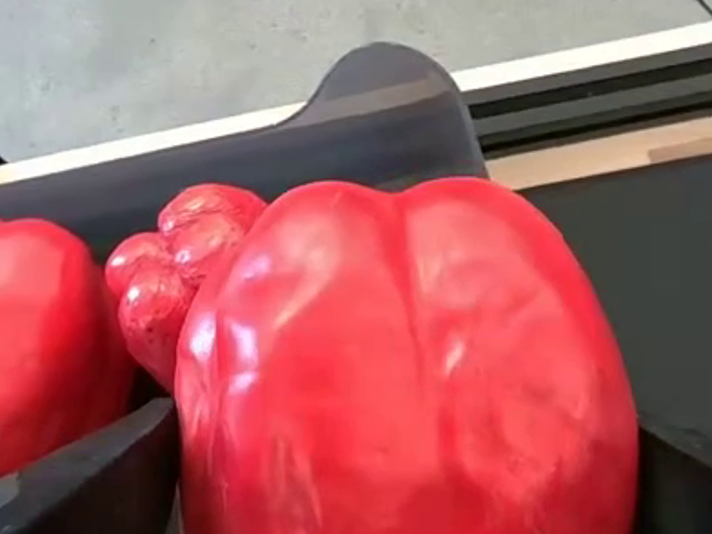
Relative to where the dark grey basket at pixel <376, 98> is in the frame, is the bright red bell pepper at pixel <413, 389> up or down?

down

Would a 5 cm forward shift leave the gripper's fingertips beyond the dark grey basket at pixel <376, 98>?

no

To get the dark grey basket at pixel <376, 98> over to the bright red bell pepper at pixel <413, 389>, would it have to move closer to the camera or farther from the camera?

closer

